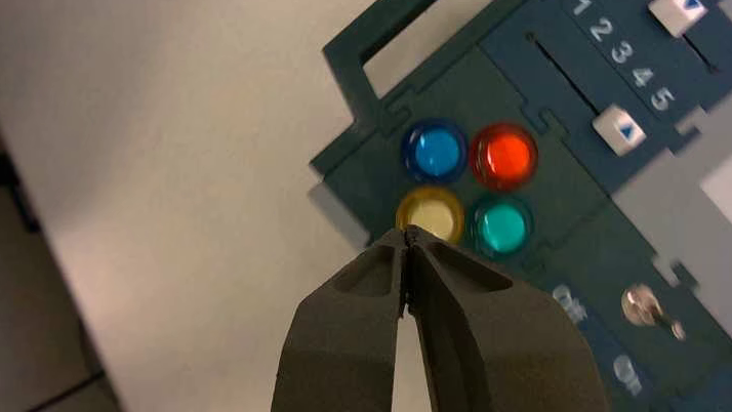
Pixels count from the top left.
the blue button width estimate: 3.0cm
